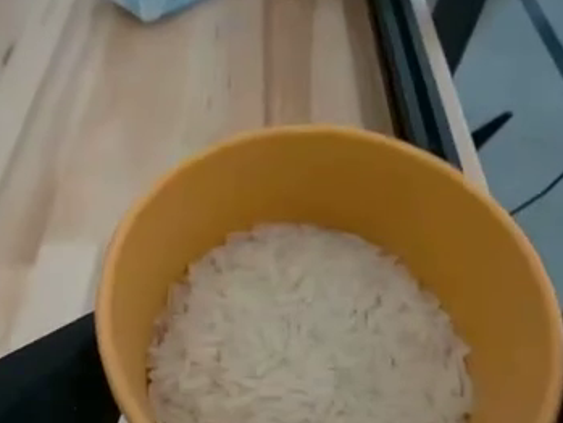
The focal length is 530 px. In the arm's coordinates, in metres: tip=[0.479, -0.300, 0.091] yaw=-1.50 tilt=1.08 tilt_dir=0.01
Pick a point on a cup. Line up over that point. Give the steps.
Cup: at (329, 323)
Spot straight below the gripper: (329, 318)
Gap right in the picture ≈ -0.001 m
Gap up in the picture ≈ -0.004 m
Picture right, in the arm's axes = (cos(yaw), sin(yaw)) = (cos(-1.50), sin(-1.50)) = (0.071, -0.997)
Picture up, in the arm's axes = (-sin(yaw), cos(yaw)) = (0.997, 0.071)
Move = gap right × picture right + gap up × picture up = -0.001 × (0.071, -0.997) + (-0.004) × (0.997, 0.071) = (-0.004, 0.001) m
Target = tip + move = (0.479, -0.300) + (-0.004, 0.001) = (0.475, -0.299) m
Length of the move = √((-0.004)² + 0.001²) = 0.004 m
Lined up to begin with (within 0.02 m)? 0.004 < 0.02, so yes
